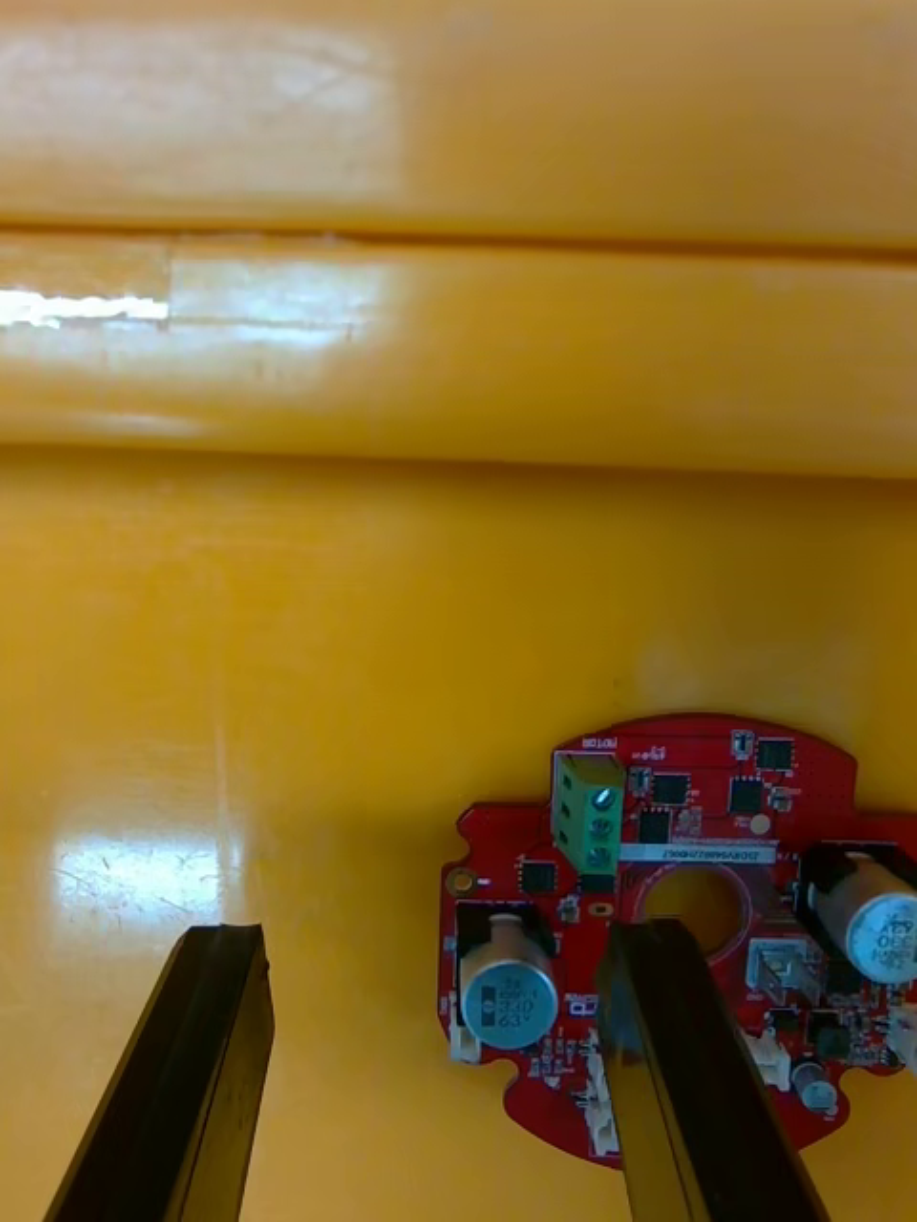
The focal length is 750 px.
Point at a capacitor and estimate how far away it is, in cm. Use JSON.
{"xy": [507, 990], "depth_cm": 12.1}
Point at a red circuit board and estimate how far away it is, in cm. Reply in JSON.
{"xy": [812, 791], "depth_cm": 13.2}
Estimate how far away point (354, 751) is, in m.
0.134
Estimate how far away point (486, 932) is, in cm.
13.1
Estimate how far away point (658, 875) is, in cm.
13.5
